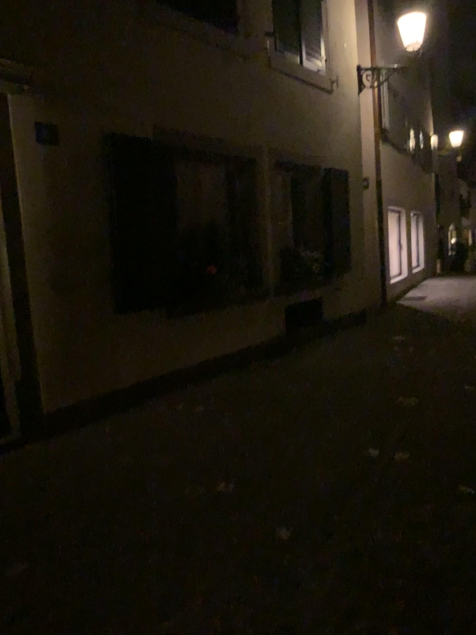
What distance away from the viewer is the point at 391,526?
8.94ft

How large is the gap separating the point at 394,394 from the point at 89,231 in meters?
2.98

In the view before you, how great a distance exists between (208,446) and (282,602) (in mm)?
1636

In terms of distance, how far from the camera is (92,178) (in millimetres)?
4410

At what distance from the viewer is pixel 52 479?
3379 millimetres

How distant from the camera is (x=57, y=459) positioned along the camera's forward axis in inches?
145

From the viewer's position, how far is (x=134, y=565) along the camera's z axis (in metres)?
2.52

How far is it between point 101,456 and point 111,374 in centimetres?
108

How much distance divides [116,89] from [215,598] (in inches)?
156

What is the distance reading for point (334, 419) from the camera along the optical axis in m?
4.25

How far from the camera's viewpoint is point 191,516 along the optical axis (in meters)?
2.91

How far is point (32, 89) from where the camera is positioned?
3916 millimetres

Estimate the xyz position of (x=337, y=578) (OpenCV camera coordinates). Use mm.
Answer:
(441, 1175, 2359)

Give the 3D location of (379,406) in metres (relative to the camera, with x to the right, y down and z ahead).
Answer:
(1.18, 0.80, 4.46)

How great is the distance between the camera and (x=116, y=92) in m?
4.57

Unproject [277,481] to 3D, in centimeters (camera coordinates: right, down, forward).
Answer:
(25, 104, 328)

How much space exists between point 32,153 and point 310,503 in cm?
308

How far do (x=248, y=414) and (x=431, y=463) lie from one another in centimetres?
153
